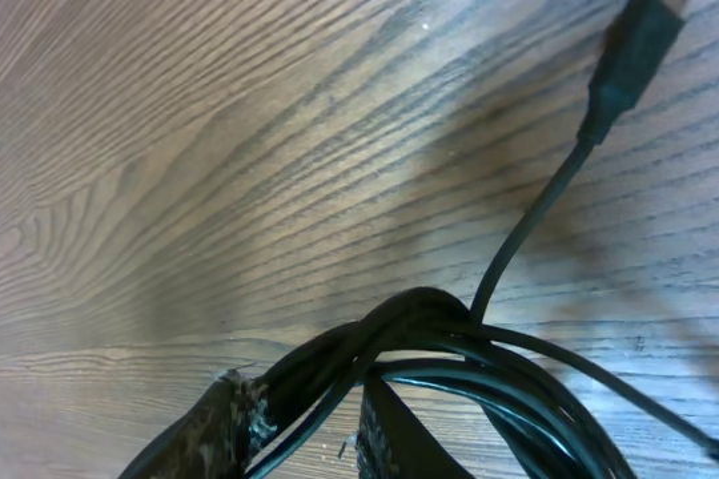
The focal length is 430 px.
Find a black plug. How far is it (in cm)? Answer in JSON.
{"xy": [645, 28], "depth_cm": 11.9}
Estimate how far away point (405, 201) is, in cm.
17.9
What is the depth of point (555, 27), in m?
0.13
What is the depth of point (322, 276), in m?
0.22
